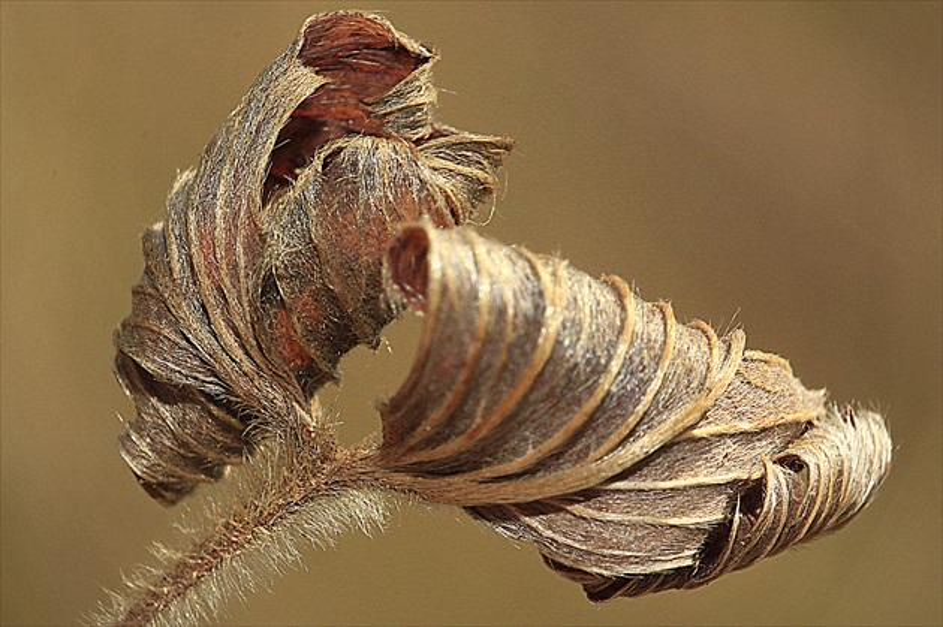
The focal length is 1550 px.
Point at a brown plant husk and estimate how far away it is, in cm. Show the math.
Pixel: (611, 421)
Endpoints: (391, 291), (849, 515)
Apparent size = √((849 - 391)² + (515 - 291)²) = 510 px
True size ≈ 2.9 cm
Depth = focal length × true size / apparent size = 1550 × 2.9 / 510 = 8.8 cm
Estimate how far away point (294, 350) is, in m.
0.10
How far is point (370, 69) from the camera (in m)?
0.10
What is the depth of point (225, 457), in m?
0.10
